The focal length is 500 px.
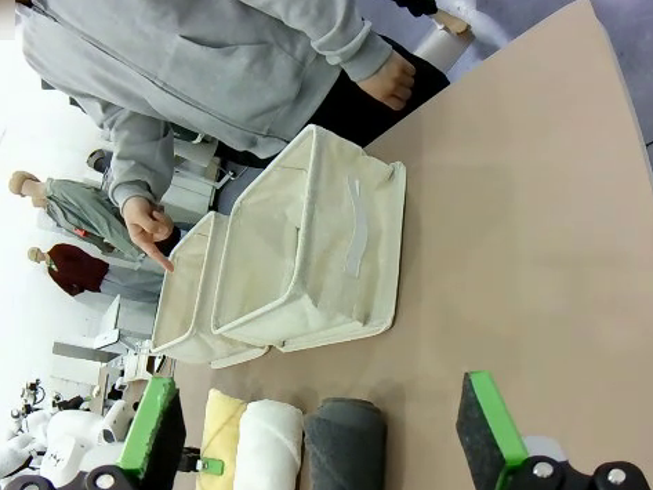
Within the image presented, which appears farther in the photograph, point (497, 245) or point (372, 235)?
point (372, 235)

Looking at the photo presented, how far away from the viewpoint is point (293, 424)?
61.5cm

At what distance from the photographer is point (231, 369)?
919 millimetres

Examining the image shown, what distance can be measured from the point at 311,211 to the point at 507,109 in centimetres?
23.3

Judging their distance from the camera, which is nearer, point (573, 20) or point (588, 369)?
point (588, 369)

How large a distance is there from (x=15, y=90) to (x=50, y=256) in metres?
2.079

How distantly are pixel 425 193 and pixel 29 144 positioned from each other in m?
6.401

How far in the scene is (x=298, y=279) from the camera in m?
0.491

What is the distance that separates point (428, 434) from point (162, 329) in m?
0.679

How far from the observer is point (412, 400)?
0.486 meters

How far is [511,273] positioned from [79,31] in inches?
24.17

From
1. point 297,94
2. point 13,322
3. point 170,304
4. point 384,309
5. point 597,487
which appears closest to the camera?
point 597,487

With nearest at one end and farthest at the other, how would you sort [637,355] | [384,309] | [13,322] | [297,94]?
[637,355], [384,309], [297,94], [13,322]

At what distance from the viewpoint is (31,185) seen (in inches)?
102.03

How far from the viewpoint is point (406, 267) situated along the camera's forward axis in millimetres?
559

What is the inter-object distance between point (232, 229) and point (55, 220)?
2.571 m

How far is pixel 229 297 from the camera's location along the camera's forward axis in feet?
2.426

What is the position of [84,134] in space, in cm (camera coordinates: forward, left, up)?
(607.3, 323.2, 149.4)

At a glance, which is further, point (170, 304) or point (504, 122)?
point (170, 304)

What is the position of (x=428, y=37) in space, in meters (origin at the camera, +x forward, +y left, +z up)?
(2.034, -0.444, 0.907)

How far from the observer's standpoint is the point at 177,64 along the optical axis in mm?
622

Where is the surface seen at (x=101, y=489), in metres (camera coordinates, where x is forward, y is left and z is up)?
(0.083, 0.044, -0.048)

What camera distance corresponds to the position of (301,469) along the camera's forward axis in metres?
0.612
